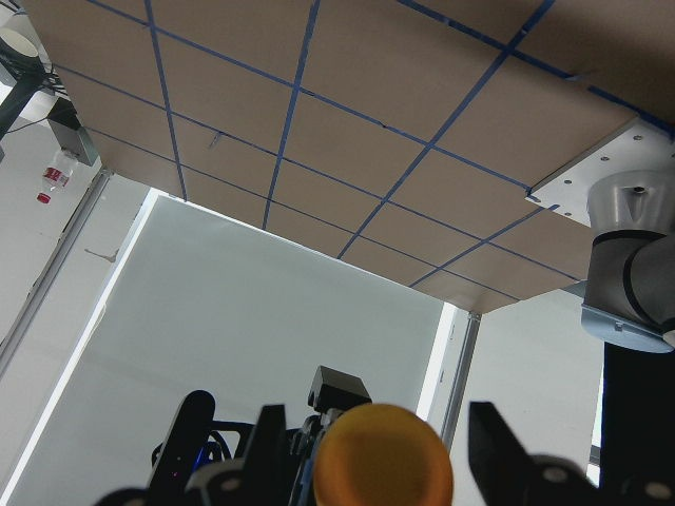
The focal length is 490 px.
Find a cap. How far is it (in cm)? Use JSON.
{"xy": [386, 464], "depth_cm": 13.7}
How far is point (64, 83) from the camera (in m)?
1.015
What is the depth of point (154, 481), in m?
0.295
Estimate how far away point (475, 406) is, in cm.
14.5
